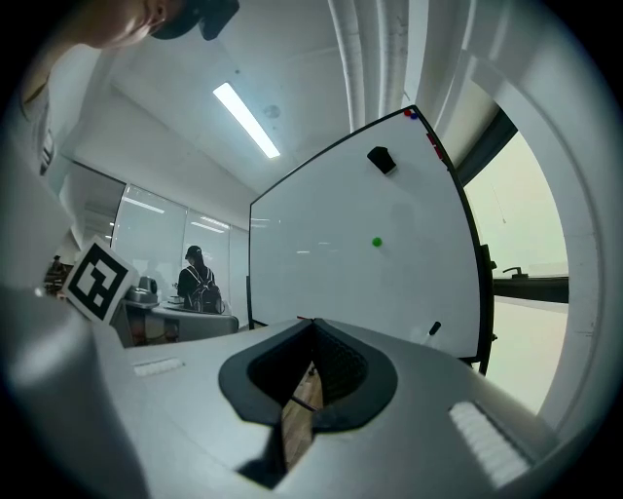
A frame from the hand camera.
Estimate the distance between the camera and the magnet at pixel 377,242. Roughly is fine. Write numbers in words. forty-seven centimetres
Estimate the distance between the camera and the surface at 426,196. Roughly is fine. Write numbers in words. thirty-seven centimetres
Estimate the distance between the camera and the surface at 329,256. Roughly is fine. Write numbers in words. fifty-nine centimetres
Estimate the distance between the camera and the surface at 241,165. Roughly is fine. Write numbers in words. two hundred seventy-one centimetres
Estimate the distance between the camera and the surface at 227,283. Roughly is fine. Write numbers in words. two hundred ninety-seven centimetres
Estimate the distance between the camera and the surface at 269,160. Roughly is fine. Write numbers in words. two hundred sixty-five centimetres
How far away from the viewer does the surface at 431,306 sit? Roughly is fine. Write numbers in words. thirty-four centimetres
